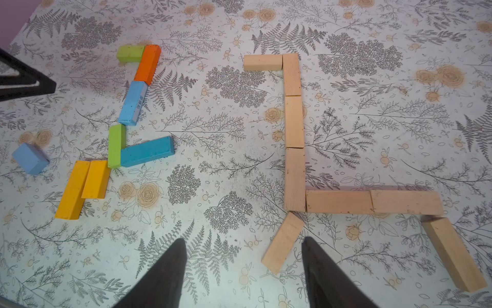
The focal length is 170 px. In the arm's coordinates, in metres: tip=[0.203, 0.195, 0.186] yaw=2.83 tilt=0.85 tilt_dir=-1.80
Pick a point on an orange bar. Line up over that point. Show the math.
Orange bar: at (147, 65)
Going straight down, the gripper lands at: (254, 234)
Error right in the image ≈ -0.216 m
Error up in the image ≈ 0.298 m
Image right, in the arm's axes = (cos(yaw), sin(yaw)) = (cos(2.83), sin(2.83)) = (-0.952, 0.307)
Image up, in the arm's axes = (-sin(yaw), cos(yaw)) = (-0.307, -0.952)
Move = error right · image right + error up · image up = -0.216 · (-0.952, 0.307) + 0.298 · (-0.307, -0.952) = (0.114, -0.350) m
Target = tip + move = (0.203, 0.195) + (0.114, -0.350) = (0.317, -0.155) m
Length of the move = √(0.114² + (-0.350)²) = 0.368 m
Lined up before moving (within 0.02 m)? 0.368 ≥ 0.02, so no
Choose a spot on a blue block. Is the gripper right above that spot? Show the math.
Blue block: at (156, 149)
Going straight down, the gripper lands at: (254, 234)
Error right in the image ≈ -0.166 m
Error up in the image ≈ 0.125 m
Image right, in the arm's axes = (cos(yaw), sin(yaw)) = (cos(2.83), sin(2.83)) = (-0.952, 0.307)
Image up, in the arm's axes = (-sin(yaw), cos(yaw)) = (-0.307, -0.952)
Move = error right · image right + error up · image up = -0.166 · (-0.952, 0.307) + 0.125 · (-0.307, -0.952) = (0.120, -0.170) m
Target = tip + move = (0.203, 0.195) + (0.120, -0.170) = (0.323, 0.025) m
Length of the move = √(0.120² + (-0.170)²) = 0.208 m
Lined up (within 0.02 m)? 0.208 ≥ 0.02, so no
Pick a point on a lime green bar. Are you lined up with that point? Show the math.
Lime green bar: at (116, 130)
Going straight down, the gripper lands at: (254, 234)
Error right in the image ≈ -0.250 m
Error up in the image ≈ 0.163 m
Image right, in the arm's axes = (cos(yaw), sin(yaw)) = (cos(2.83), sin(2.83)) = (-0.952, 0.307)
Image up, in the arm's axes = (-sin(yaw), cos(yaw)) = (-0.307, -0.952)
Move = error right · image right + error up · image up = -0.250 · (-0.952, 0.307) + 0.163 · (-0.307, -0.952) = (0.188, -0.232) m
Target = tip + move = (0.203, 0.195) + (0.188, -0.232) = (0.391, -0.037) m
Length of the move = √(0.188² + (-0.232)²) = 0.299 m
Lined up (within 0.02 m)? 0.299 ≥ 0.02, so no
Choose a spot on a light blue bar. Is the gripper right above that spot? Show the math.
Light blue bar: at (134, 100)
Going straight down, the gripper lands at: (254, 234)
Error right in the image ≈ -0.228 m
Error up in the image ≈ 0.220 m
Image right, in the arm's axes = (cos(yaw), sin(yaw)) = (cos(2.83), sin(2.83)) = (-0.952, 0.307)
Image up, in the arm's axes = (-sin(yaw), cos(yaw)) = (-0.307, -0.952)
Move = error right · image right + error up · image up = -0.228 · (-0.952, 0.307) + 0.220 · (-0.307, -0.952) = (0.150, -0.279) m
Target = tip + move = (0.203, 0.195) + (0.150, -0.279) = (0.353, -0.084) m
Length of the move = √(0.150² + (-0.279)²) = 0.317 m
Lined up (within 0.02 m)? 0.317 ≥ 0.02, so no
